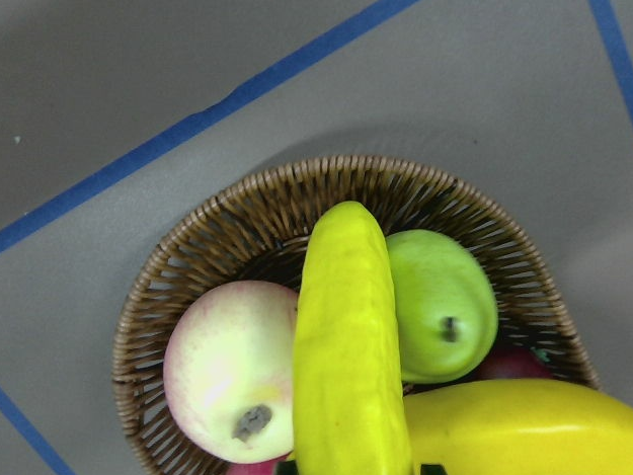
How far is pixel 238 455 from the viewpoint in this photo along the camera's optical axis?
8.59 inches

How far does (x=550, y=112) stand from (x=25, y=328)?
33.2 cm

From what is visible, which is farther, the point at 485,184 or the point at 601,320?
the point at 601,320

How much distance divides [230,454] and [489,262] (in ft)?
0.53

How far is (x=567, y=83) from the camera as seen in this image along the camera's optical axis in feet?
0.86

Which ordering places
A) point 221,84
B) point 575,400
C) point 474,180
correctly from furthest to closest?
point 474,180
point 221,84
point 575,400

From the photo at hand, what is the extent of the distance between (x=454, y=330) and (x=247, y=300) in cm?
9.6

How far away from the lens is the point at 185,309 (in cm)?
25.1

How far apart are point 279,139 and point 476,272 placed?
12.7cm

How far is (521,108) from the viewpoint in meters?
0.27

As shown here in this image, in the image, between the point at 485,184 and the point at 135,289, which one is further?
the point at 485,184

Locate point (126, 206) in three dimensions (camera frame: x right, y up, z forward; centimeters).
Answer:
(-10.8, 1.8, 26.5)

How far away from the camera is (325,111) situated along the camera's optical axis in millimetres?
259

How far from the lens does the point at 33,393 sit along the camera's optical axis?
289 mm

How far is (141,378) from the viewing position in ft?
0.82

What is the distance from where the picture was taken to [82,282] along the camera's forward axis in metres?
0.27

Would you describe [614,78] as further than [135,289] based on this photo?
Yes

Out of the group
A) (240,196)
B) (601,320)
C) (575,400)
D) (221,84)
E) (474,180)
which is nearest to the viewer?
(575,400)

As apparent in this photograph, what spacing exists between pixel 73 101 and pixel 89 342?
141 millimetres

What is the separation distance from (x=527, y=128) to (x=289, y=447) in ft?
0.71

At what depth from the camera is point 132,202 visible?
265mm

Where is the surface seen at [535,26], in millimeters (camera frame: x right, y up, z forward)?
(120, 116, 254)

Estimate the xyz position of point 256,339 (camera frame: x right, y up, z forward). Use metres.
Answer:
(-0.028, -0.047, 0.217)
